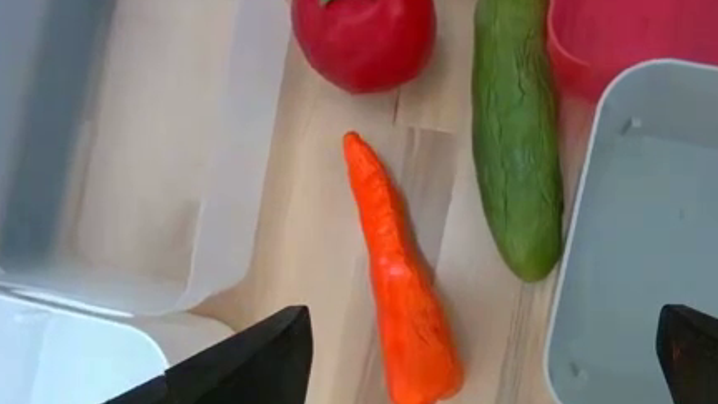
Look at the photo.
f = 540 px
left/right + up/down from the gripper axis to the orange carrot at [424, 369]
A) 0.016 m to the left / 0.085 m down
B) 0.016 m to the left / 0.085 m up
A
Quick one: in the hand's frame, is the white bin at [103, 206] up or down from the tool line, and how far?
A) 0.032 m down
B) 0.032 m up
A
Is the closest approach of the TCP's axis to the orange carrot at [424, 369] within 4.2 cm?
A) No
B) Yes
A
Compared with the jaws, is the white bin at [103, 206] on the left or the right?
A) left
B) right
A
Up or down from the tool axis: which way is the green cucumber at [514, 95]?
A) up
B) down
A
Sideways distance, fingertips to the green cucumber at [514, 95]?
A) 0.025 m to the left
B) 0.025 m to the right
B
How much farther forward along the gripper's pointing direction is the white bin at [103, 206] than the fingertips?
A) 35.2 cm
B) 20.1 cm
B
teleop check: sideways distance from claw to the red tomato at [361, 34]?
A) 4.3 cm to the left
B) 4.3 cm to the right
A
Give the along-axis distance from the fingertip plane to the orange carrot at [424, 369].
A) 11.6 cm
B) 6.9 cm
A
